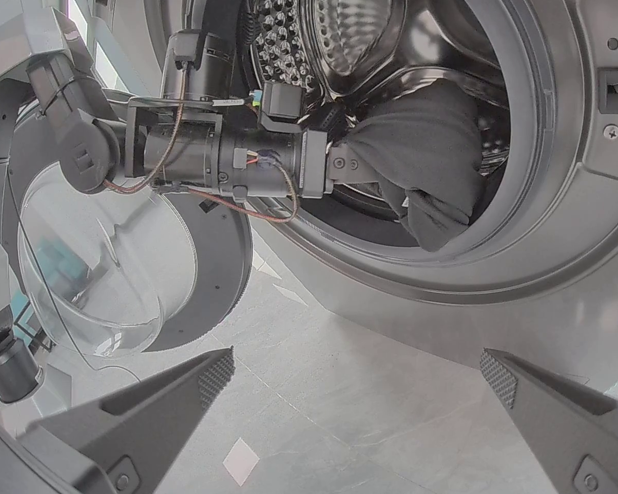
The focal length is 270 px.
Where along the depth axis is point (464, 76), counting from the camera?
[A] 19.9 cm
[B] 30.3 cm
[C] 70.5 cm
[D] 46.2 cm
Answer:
[B] 30.3 cm
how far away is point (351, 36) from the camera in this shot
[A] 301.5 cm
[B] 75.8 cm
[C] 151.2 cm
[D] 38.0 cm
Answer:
[D] 38.0 cm
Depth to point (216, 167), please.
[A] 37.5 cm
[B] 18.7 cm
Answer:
[B] 18.7 cm
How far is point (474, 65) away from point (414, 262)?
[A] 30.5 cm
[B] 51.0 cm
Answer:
[A] 30.5 cm
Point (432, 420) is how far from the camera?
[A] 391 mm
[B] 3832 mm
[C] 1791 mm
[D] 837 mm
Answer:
[A] 391 mm
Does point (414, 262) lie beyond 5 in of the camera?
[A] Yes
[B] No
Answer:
[A] Yes
